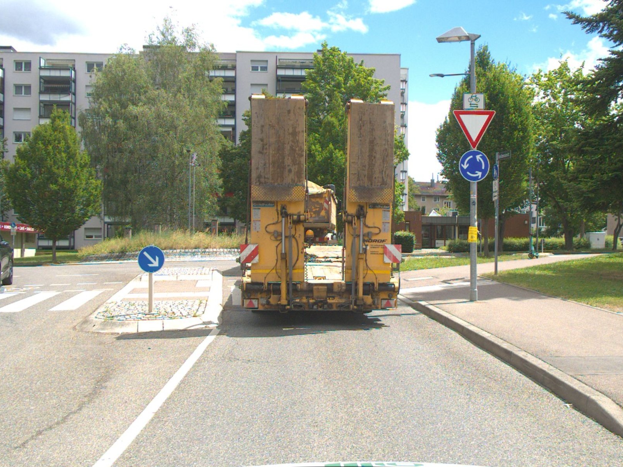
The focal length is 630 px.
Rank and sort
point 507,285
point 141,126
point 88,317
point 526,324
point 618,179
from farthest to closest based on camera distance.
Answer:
point 141,126 → point 618,179 → point 507,285 → point 88,317 → point 526,324

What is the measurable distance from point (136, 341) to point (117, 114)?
50.4 meters

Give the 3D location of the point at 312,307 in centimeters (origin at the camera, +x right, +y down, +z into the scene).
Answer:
(1, 112, 993)

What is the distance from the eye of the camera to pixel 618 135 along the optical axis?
16.7 metres

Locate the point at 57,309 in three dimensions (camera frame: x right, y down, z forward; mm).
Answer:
(-4948, 1413, 12547)

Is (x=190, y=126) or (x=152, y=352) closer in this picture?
(x=152, y=352)

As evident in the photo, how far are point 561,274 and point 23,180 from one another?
38.6m

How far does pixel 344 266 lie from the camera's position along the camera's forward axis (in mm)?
11486

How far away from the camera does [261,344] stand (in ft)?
29.0

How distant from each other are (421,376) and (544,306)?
18.0 ft

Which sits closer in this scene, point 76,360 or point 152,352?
point 76,360

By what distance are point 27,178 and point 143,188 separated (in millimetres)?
11039

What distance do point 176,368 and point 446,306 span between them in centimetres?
598

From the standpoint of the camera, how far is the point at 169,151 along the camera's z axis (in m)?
53.8

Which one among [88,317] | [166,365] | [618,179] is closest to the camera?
[166,365]

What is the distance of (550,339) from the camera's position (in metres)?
8.03

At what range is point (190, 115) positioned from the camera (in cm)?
5609

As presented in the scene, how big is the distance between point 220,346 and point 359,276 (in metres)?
2.44

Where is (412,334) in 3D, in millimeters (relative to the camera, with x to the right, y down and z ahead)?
(1517, 1437, 9364)

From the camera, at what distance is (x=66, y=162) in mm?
45774

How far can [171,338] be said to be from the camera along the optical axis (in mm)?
8990

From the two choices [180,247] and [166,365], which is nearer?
[166,365]

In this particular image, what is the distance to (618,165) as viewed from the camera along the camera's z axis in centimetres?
1644
